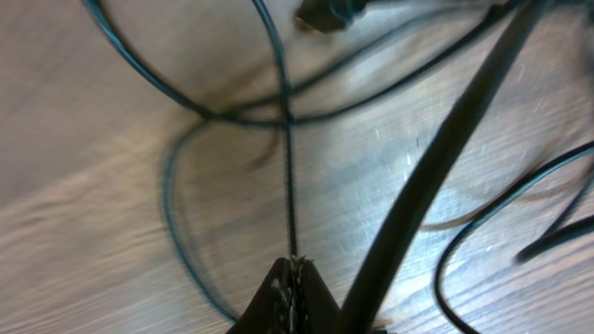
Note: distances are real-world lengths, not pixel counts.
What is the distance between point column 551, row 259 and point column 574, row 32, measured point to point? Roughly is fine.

I get 13 centimeters.

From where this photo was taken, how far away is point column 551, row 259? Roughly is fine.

That's 18 centimeters.

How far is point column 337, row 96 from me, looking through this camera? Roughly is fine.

That's 15 centimeters.

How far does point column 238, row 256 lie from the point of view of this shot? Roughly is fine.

Roughly 19 centimeters from the viewpoint.

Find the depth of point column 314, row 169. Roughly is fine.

17 centimeters from the camera.

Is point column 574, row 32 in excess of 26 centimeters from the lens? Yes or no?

no

